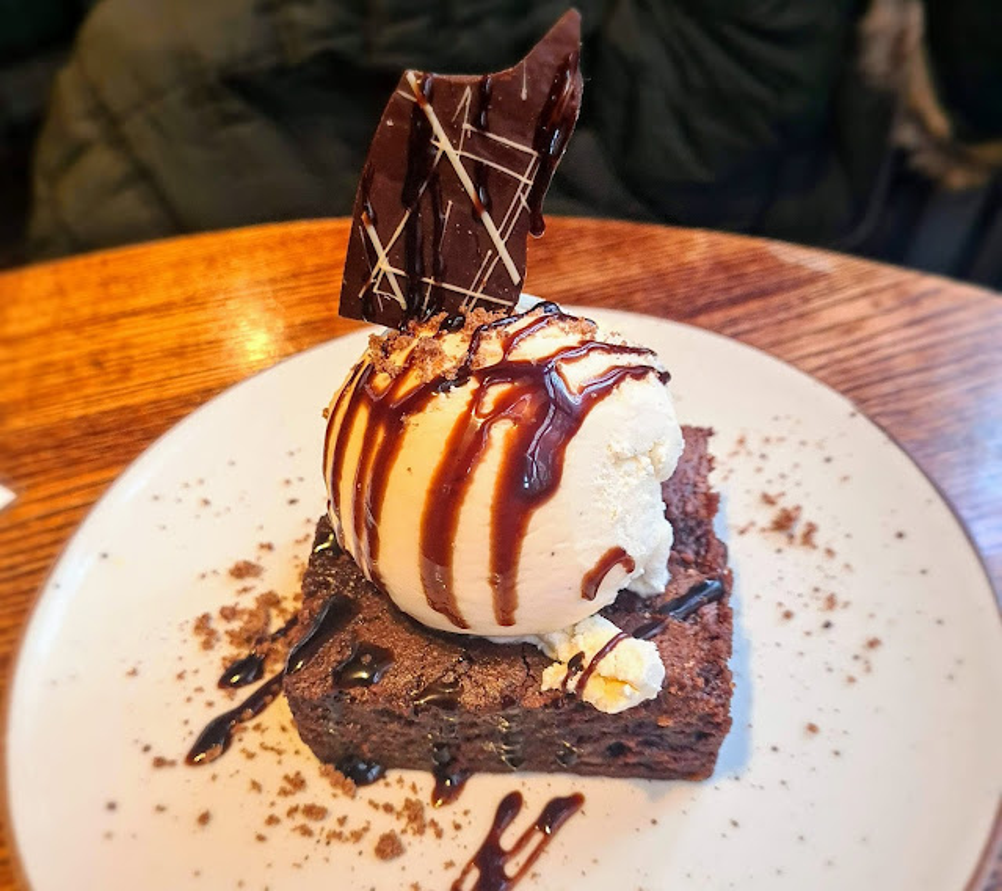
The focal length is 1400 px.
I need the length of the chocolate shard.

approximately 2.6 inches

1 inch wide hole, the vanilla ice cream scoop pass or not

no

narrower than 2 inches, the chocolate shard?

yes

If you stretched a string from the chocolate shard at x=461, y=185 straight to the vanilla ice cream scoop at x=504, y=471, how long would it be?

approximately 2.0 inches

